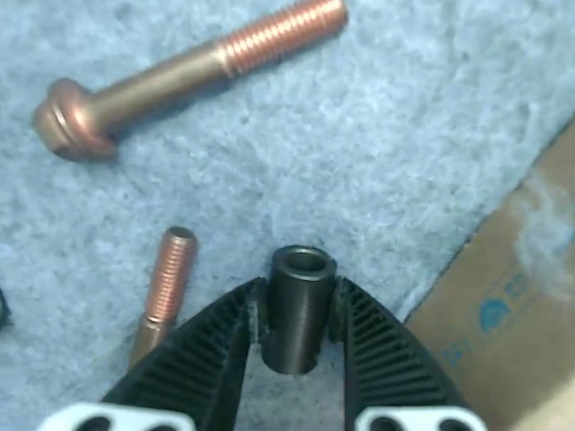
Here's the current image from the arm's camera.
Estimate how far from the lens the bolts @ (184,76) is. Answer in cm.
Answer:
9.3 cm
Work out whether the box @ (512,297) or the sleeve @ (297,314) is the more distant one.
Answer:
the sleeve
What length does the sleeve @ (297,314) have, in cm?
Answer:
3.7 cm
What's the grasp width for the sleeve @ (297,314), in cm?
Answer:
1.8 cm
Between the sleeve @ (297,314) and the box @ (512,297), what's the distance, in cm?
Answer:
5.2 cm
